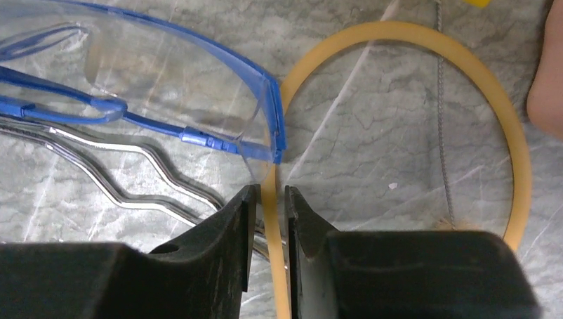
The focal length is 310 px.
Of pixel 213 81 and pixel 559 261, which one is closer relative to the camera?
pixel 213 81

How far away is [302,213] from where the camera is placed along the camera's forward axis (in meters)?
0.10

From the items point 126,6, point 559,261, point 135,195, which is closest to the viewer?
point 126,6

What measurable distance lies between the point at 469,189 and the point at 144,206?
166 millimetres

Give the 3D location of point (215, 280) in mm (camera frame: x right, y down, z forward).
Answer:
(-14, 25, 64)

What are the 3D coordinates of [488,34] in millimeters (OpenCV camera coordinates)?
(92, -55, 133)

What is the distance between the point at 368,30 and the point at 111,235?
0.16m

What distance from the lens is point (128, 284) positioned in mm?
36

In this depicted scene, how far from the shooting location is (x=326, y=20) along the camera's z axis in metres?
0.13

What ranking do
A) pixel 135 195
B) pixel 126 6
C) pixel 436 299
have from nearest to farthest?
pixel 436 299 < pixel 126 6 < pixel 135 195

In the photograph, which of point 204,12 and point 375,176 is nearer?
point 204,12

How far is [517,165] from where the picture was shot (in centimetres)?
15.4

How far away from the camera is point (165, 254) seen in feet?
0.23

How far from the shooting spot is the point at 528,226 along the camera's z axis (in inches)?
6.61

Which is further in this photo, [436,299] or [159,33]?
[159,33]

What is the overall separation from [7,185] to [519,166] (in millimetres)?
255

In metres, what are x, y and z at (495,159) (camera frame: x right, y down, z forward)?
(0.109, 0.000, 0.153)

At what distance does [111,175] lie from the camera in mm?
147

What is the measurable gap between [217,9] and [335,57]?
5.4 centimetres

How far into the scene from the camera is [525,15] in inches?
5.17

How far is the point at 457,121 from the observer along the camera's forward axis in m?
0.15

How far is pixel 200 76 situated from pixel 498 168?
0.507ft

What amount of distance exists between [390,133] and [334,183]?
36 millimetres
